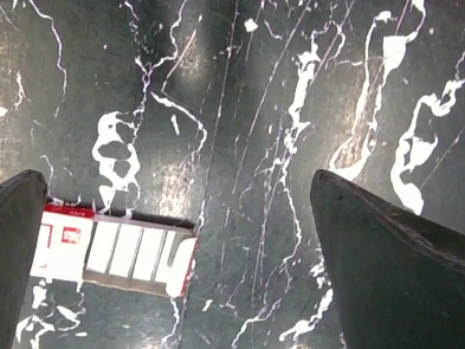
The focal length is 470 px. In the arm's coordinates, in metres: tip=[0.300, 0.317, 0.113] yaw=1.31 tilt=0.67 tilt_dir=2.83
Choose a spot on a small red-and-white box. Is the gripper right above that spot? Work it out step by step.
Small red-and-white box: pixel (115, 250)
Spot straight below the gripper: (173, 123)
Gap right in the picture ~ -0.033 m
Gap up in the picture ~ -0.071 m
Picture right, in the arm's axes = (cos(yaw), sin(yaw)) = (cos(1.31), sin(1.31)) = (0.258, 0.966)
Picture up, in the arm's axes = (-sin(yaw), cos(yaw)) = (-0.966, 0.258)
Move = gap right * picture right + gap up * picture up = -0.033 * (0.258, 0.966) + (-0.071) * (-0.966, 0.258) = (0.060, -0.050) m
Target = tip + move = (0.300, 0.317) + (0.060, -0.050) = (0.360, 0.267) m
Length of the move = sqrt(0.060**2 + (-0.050)**2) = 0.078 m
Lined up (within 0.02 m)? 0.078 >= 0.02, so no
